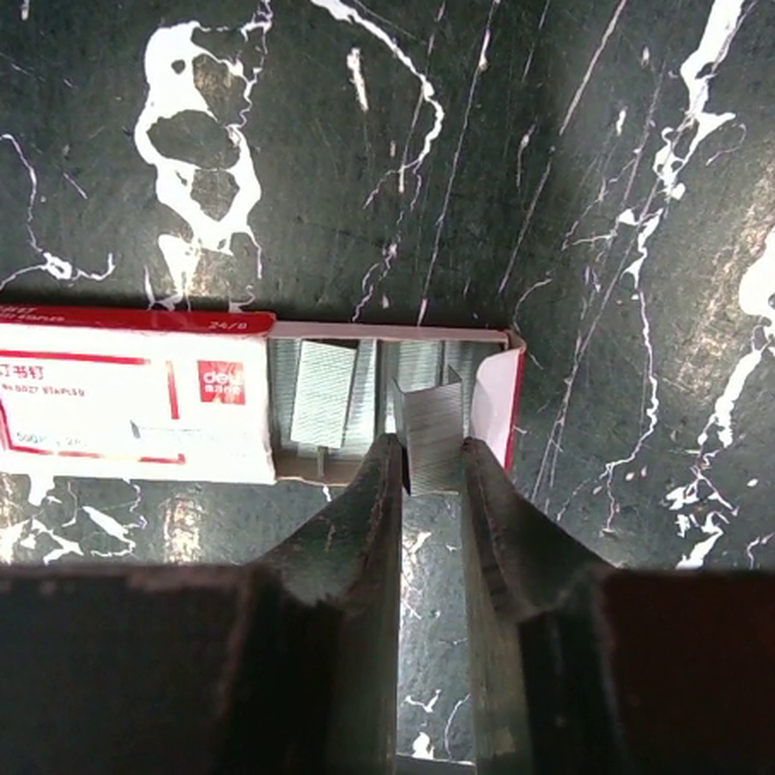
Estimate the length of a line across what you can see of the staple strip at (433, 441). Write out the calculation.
Physical size ≈ 2.2 cm
Edges: (428, 388), (439, 492)
Size in pixels = sqrt((439 - 428)^2 + (492 - 388)^2) = 105 px
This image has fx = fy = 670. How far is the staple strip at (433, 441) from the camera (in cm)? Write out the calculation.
Distance = focal length * physical size / size in pixels = 670 * 2.2 / 105 = 14.0 cm
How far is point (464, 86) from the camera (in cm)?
12.9
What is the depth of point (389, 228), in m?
0.14
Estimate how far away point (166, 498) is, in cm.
17.4
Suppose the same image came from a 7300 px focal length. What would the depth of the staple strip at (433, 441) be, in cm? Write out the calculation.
Distance = focal length * physical size / size in pixels = 7300 * 2.2 / 105 = 153.0 cm
